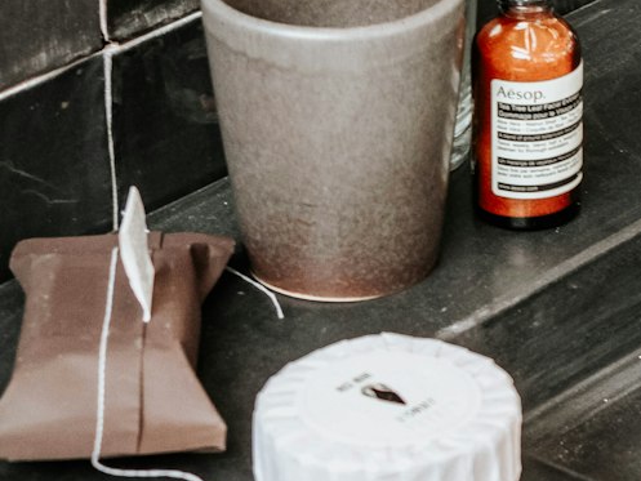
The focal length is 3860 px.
[request] How far is it from the amber glass bottle at (526, 102) over to the beige glazed ceramic cup at (337, 106)? Report lengths in inches. A rough figure will do. Just the number.
[reply] 4
[request] Estimate depth: the white string at (132, 477). Report lengths in inches. A rough figure will do. Just the number.
[reply] 46
[request] Roughly how far is the white string at (132, 477) from the paper tag on string at (136, 253) in the actual scene? Report lengths in inches. A rough figure will do. Just the number.
[reply] 3
